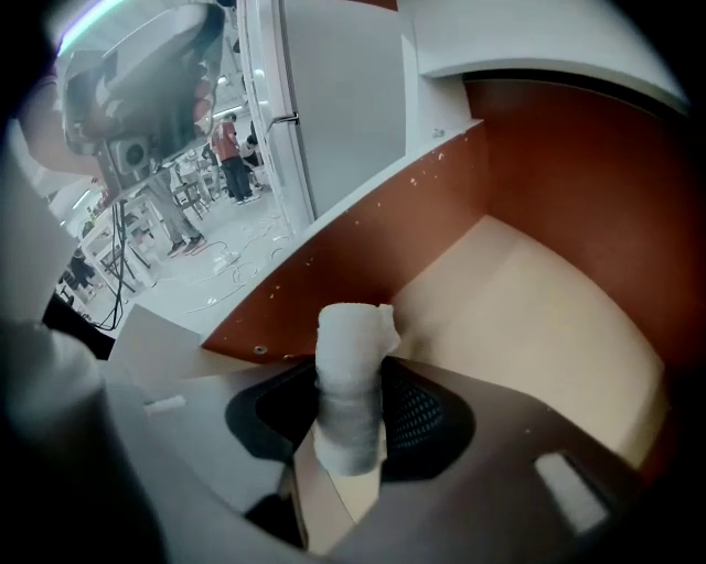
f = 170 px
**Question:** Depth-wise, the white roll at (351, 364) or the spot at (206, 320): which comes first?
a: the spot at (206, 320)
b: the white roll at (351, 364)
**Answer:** b

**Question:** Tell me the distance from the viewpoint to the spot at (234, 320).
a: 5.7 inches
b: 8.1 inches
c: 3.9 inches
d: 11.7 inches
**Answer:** c

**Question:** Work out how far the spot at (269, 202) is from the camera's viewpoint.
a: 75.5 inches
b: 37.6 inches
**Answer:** a

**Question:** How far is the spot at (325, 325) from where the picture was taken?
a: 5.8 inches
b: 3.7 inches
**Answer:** b

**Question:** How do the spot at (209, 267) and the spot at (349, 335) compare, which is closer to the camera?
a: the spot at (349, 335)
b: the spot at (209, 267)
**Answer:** a

